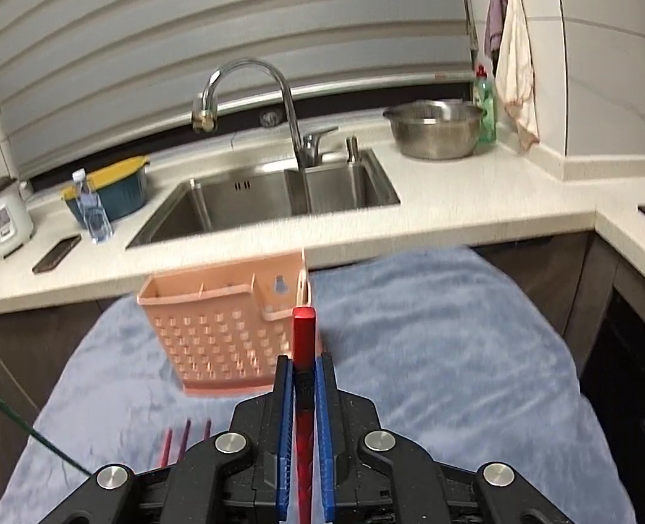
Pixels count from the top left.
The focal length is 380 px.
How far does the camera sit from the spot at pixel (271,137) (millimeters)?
Approximately 1116 mm.
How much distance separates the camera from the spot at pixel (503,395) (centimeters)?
Approximately 36 cm.
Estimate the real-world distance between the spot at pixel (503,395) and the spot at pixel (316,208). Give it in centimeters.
Approximately 79 cm.
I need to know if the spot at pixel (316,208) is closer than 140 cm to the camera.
Yes.
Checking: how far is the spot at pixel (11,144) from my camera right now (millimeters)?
Approximately 1059 mm.
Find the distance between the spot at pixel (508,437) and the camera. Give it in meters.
Approximately 0.31 m.
